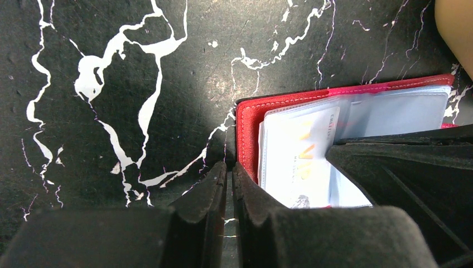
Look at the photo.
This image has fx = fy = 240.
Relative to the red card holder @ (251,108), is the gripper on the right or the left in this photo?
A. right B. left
B
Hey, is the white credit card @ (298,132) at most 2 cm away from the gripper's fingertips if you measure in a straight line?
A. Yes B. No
B
